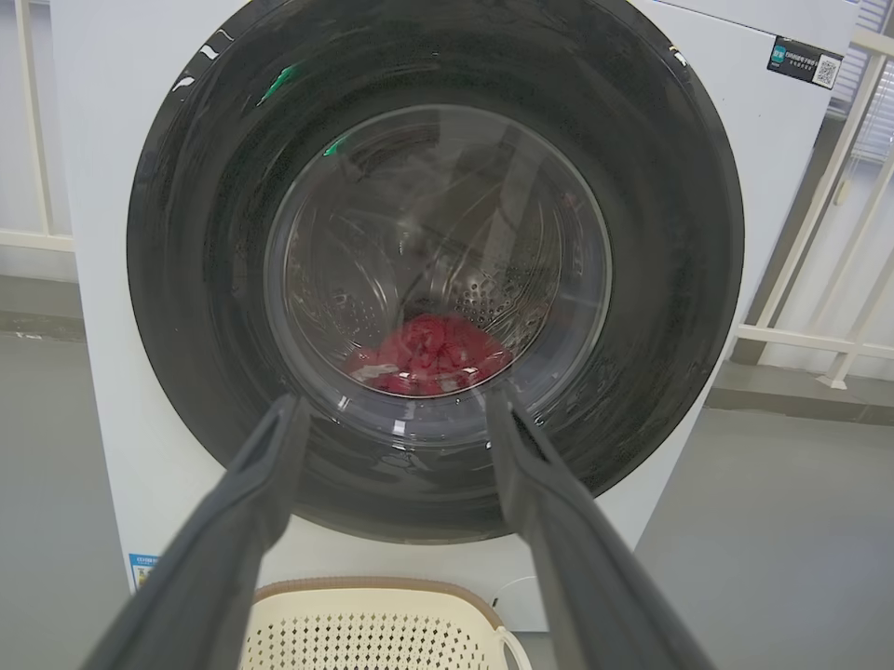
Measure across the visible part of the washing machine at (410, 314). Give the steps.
Actual size ≈ 51.6 cm
Edge pixels: (85, 314), (738, 314)
Size in pixels = 738 - 85 = 653 px
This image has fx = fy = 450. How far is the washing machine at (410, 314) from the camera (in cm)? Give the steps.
Depth = focal length * actual size / size in pixels = 450 * 51.6 / 653 = 35.6 cm
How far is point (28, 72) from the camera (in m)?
0.78
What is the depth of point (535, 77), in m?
0.29
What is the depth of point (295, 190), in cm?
34.7
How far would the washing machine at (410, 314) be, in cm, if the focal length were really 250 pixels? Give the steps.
Depth = focal length * actual size / size in pixels = 250 * 51.6 / 653 = 19.8 cm
